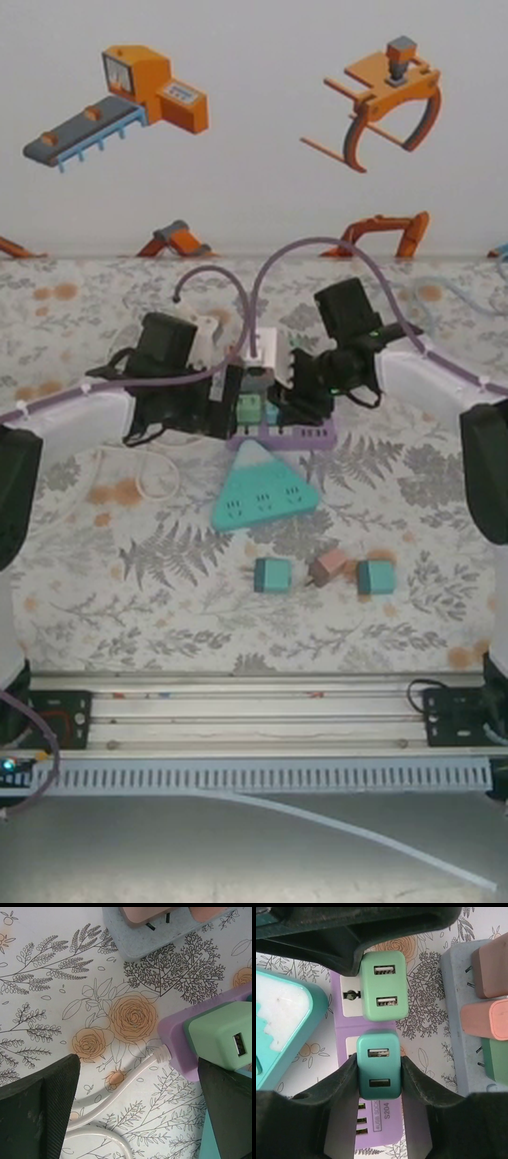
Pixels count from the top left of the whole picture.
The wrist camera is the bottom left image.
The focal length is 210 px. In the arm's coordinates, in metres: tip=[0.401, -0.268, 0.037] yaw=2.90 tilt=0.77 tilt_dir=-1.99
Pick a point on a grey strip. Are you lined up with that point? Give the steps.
Grey strip: at (142, 933)
Spot straight below the gripper: (132, 1051)
Error right in the image ~ 0.003 m
Error up in the image ~ 0.085 m
Image right, in the arm's axes = (cos(yaw), sin(yaw)) = (cos(2.90), sin(2.90)) = (-0.971, 0.239)
Image up, in the arm's axes = (-sin(yaw), cos(yaw)) = (-0.239, -0.971)
Move = error right * image right + error up * image up = 0.003 * (-0.971, 0.239) + 0.085 * (-0.239, -0.971) = (-0.023, -0.082) m
Goal = tip + move = (0.401, -0.268) + (-0.023, -0.082) = (0.378, -0.350) m
Length of the move = sqrt((-0.023)**2 + (-0.082)**2) = 0.085 m
Lined up (within 0.02 m)? 0.085 >= 0.02, so no
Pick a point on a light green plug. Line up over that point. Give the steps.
Light green plug: at (238, 1033)
Spot straight below the gripper: (132, 1051)
Error right in the image ~ 0.043 m
Error up in the image ~ 0.024 m
Image right, in the arm's axes = (cos(yaw), sin(yaw)) = (cos(2.90), sin(2.90)) = (-0.971, 0.239)
Image up, in the arm's axes = (-sin(yaw), cos(yaw)) = (-0.239, -0.971)
Move = error right * image right + error up * image up = 0.043 * (-0.971, 0.239) + 0.024 * (-0.239, -0.971) = (-0.047, -0.013) m
Goal = tip + move = (0.401, -0.268) + (-0.047, -0.013) = (0.354, -0.281) m
Length of the move = sqrt((-0.047)**2 + (-0.013)**2) = 0.049 m
Lined up to begin with (within 0.02 m)? 0.049 >= 0.02, so no
